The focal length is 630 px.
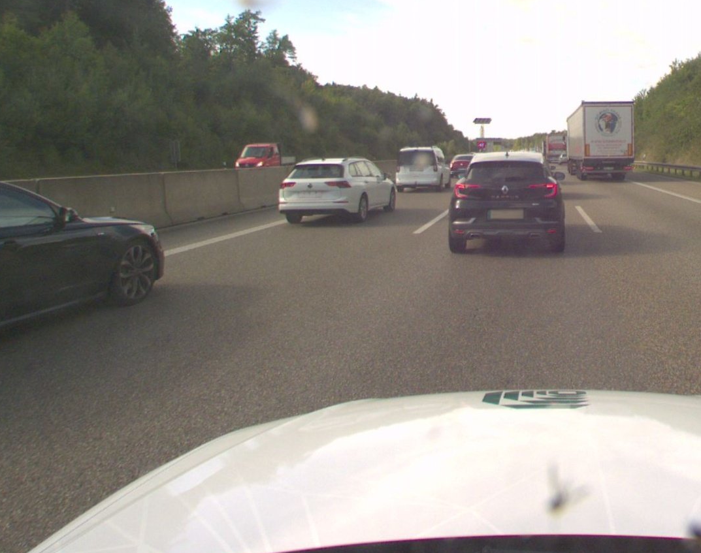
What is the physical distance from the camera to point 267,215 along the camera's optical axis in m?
17.4

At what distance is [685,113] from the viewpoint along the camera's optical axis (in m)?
59.6

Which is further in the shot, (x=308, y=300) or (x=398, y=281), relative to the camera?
(x=398, y=281)

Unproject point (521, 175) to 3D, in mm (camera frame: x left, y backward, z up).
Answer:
(-2490, -8934, 1403)

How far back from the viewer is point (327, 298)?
23.6ft

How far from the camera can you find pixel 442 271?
27.6ft

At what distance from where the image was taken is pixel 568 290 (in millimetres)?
6811

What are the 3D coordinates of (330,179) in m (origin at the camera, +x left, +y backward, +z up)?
(0.32, -13.97, 2.03)

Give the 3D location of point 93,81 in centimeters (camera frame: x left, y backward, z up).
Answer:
(1903, -5436, 1527)

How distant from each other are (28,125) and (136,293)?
3939cm

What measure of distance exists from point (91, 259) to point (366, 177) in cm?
898

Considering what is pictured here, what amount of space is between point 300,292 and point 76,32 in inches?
2144

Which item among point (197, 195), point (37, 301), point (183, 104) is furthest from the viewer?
point (183, 104)

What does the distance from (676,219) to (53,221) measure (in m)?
11.4

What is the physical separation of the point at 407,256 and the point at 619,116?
22910 millimetres

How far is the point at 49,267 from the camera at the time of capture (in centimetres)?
637

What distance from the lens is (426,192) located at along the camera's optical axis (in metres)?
25.5

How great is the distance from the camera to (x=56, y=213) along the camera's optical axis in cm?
666

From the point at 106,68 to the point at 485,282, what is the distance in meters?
59.4

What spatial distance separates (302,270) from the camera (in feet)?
29.7

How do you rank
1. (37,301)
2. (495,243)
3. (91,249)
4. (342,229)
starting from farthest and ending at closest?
(342,229)
(495,243)
(91,249)
(37,301)

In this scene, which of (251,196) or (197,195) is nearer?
(197,195)

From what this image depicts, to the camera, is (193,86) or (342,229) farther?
(193,86)
